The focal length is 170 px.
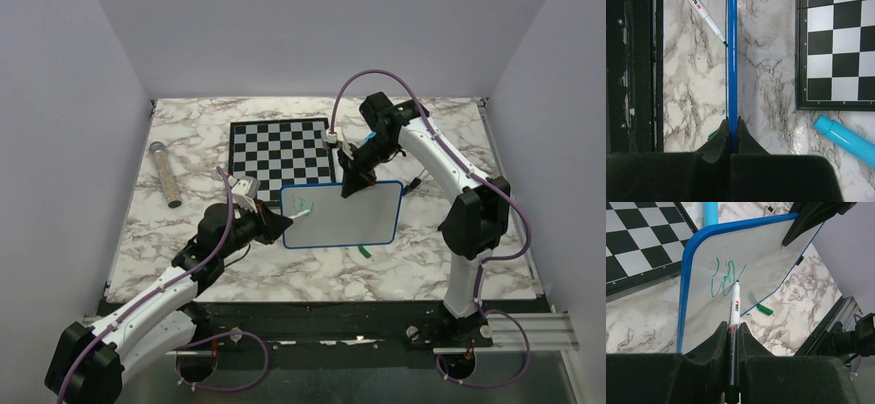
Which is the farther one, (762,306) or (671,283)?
(762,306)

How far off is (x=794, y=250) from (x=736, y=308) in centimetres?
19.2

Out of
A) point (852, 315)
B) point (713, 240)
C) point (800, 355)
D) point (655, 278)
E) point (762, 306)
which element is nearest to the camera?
point (713, 240)

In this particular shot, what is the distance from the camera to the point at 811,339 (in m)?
0.463

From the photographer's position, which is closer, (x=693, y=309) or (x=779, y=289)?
(x=693, y=309)

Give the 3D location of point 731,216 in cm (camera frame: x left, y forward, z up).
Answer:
(2.6, 43.8, 23.8)

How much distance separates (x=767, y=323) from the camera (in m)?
0.383

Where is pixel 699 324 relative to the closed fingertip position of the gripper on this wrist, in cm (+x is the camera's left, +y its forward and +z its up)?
(4.8, 6.4, -0.7)

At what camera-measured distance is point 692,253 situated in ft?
0.360

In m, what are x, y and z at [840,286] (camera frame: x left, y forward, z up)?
(-0.430, 0.711, 0.083)

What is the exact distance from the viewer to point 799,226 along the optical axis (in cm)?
20.0

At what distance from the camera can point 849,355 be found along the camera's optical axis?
501 mm

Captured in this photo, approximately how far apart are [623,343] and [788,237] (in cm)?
26.1

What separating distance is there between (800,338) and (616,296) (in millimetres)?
401

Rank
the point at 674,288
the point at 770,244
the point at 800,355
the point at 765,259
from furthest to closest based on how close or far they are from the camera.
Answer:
the point at 800,355
the point at 674,288
the point at 765,259
the point at 770,244

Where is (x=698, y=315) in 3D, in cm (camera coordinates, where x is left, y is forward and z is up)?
(5.0, 19.0, -1.2)

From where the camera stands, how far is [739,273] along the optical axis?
18.9cm

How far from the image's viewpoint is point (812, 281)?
566mm

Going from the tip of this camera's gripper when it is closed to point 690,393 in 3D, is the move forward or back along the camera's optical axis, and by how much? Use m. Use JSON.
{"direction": "back", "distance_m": 0.114}

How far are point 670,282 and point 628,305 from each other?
0.074m

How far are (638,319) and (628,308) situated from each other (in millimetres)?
22

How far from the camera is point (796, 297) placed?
1.577ft

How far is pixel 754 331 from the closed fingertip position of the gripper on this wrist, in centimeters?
21.2

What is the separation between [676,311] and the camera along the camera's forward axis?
0.276 metres

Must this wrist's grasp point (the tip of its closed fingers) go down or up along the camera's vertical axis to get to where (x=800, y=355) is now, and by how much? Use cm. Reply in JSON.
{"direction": "down", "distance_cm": 10.9}

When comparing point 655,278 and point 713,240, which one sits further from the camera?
point 655,278

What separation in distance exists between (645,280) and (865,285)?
75.8 cm
